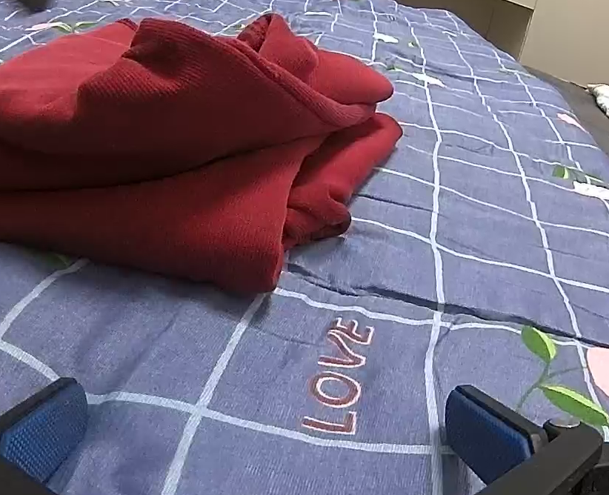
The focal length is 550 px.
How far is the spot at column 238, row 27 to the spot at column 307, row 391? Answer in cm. 65.9 centimeters
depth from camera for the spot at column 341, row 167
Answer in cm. 26.0 centimeters
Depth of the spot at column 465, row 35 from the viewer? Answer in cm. 102.4 centimeters
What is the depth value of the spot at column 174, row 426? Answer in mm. 137 millimeters
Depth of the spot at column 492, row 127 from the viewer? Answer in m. 0.469 meters
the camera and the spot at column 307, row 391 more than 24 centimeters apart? no
